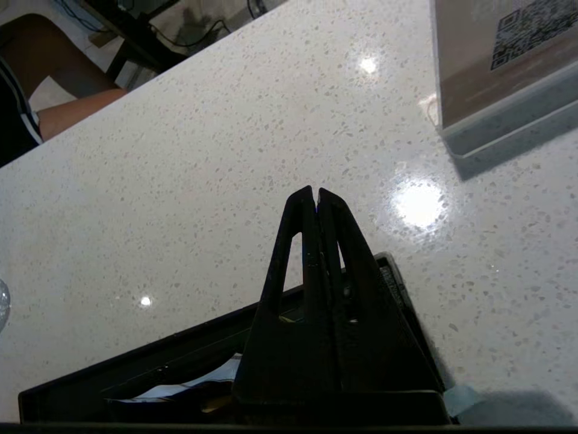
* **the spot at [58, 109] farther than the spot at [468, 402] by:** 59.5 cm
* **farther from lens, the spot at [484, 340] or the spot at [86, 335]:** The spot at [86, 335]
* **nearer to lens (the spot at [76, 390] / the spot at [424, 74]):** The spot at [424, 74]
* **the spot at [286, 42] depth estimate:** 32.6 cm
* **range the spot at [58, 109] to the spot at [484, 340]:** 90.8 cm
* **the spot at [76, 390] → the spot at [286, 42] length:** 34.8 cm
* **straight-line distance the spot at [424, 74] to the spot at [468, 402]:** 21.9 cm
